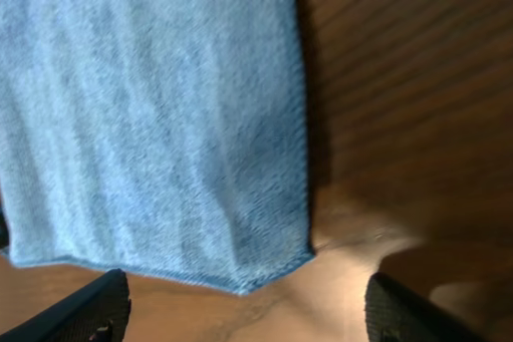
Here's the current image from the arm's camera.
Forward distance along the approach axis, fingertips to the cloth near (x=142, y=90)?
Roughly 6.6 centimeters
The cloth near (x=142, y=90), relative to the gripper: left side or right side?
Left
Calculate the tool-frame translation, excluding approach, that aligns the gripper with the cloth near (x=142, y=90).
4.3 centimeters left, then 4.8 centimeters up
